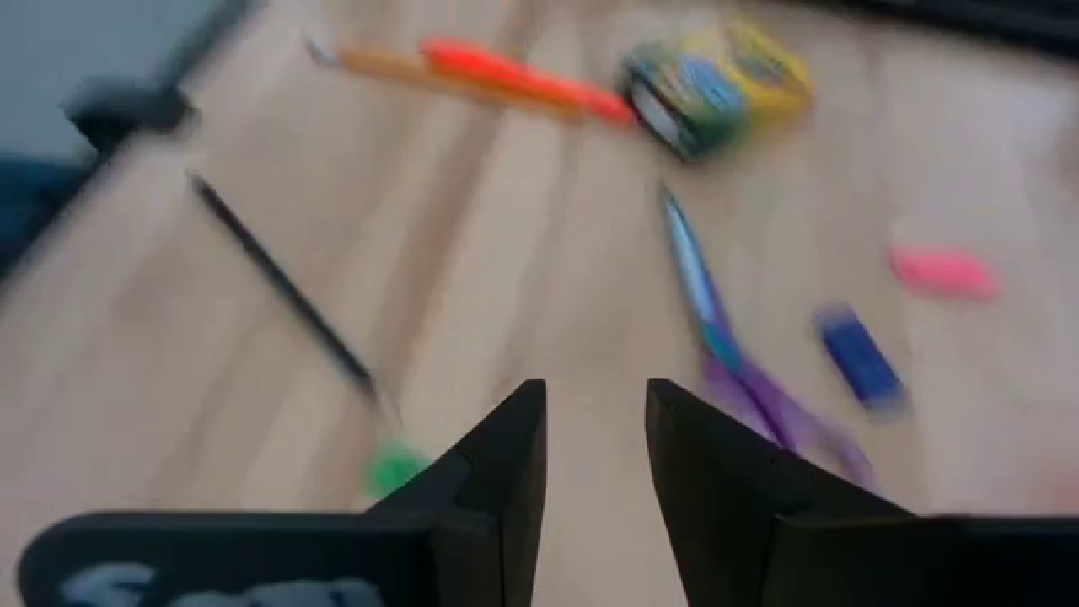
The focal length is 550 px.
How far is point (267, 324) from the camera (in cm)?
24.1
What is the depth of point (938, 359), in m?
0.27
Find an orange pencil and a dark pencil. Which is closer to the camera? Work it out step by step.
Orange pencil: pixel (459, 58), depth ≈ 34.1 cm
Dark pencil: pixel (272, 270), depth ≈ 25.4 cm
Depths: 25.4 < 34.1
Answer: dark pencil
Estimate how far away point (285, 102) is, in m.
0.31
